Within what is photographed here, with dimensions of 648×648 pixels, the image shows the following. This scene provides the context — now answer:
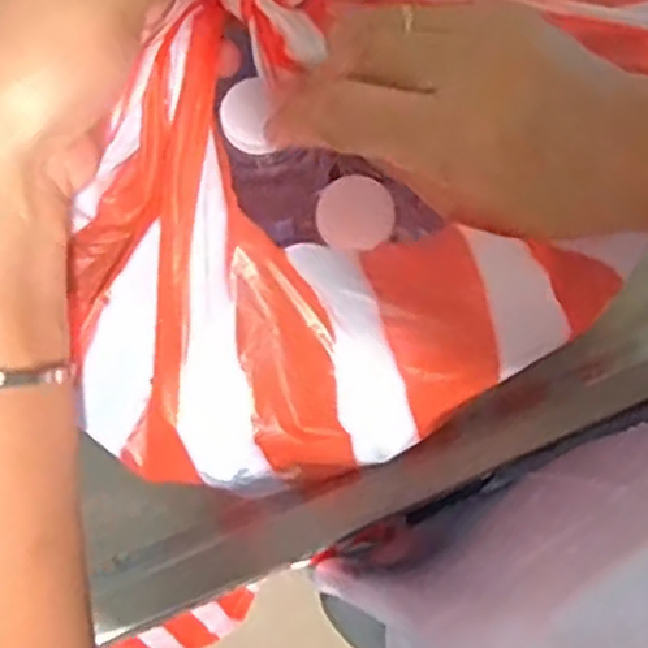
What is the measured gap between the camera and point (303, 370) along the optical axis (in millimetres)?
327

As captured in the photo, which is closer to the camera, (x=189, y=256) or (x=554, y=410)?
(x=189, y=256)

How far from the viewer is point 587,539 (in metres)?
0.318

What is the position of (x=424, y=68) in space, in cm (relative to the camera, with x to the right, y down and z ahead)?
(3.0, -7.5, 25.2)

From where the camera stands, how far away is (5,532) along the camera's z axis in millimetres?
260

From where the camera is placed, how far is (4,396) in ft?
0.869

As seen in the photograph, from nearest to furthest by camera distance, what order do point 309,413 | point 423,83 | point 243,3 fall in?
point 423,83, point 243,3, point 309,413

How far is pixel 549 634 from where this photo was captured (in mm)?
274

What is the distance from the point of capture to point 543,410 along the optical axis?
0.538m

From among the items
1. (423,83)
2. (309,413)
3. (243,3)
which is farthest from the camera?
(309,413)

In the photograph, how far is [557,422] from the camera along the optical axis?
537 millimetres

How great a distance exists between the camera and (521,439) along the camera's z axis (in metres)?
0.535

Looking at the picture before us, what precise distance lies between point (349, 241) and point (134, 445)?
0.115 m

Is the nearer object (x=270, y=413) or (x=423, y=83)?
(x=423, y=83)

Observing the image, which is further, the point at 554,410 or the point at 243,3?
the point at 554,410

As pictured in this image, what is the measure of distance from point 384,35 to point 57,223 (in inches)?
4.72

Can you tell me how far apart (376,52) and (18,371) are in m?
0.144

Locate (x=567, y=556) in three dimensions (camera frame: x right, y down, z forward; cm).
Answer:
(8.6, 8.2, 31.6)

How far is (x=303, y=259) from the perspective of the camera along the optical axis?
0.931 feet

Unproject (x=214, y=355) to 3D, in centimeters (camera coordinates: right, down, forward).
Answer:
(-3.9, 1.1, 32.1)

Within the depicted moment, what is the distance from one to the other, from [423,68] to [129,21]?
0.312 ft

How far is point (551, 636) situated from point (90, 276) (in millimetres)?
205

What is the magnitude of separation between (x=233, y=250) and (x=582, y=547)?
6.35 inches
